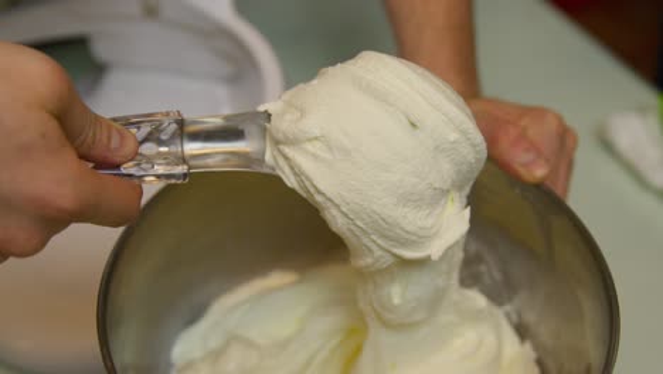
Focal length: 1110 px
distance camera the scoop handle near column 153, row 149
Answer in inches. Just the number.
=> 26.5
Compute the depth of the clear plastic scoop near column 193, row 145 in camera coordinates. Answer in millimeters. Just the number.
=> 676
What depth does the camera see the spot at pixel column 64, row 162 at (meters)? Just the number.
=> 0.612
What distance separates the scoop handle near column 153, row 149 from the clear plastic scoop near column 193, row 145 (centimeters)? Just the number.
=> 2.4
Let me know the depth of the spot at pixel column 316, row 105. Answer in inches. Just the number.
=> 26.4
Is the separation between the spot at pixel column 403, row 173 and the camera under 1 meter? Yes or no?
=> Yes
